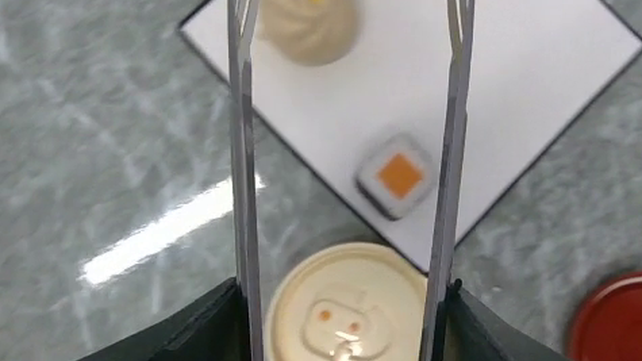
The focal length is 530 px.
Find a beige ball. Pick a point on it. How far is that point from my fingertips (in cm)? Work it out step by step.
Where the fingertips would meet: pixel (344, 292), depth ≈ 14.9 cm
Beige ball: pixel (308, 6), depth ≈ 29.4 cm
Ahead = object depth - fingertip depth = 29.4 - 14.9 = 14.5 cm
Right of the fingertips ≈ -2.6 cm
Down from the fingertips ≈ -14.2 cm
Distance = sqrt(ahead^2 + right^2 + down^2) = sqrt(14.5^2 + (-2.6)^2 + (-14.2)^2) = 20.5 cm
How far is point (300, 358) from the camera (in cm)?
34.7
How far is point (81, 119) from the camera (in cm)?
32.5
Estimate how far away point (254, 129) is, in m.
0.340
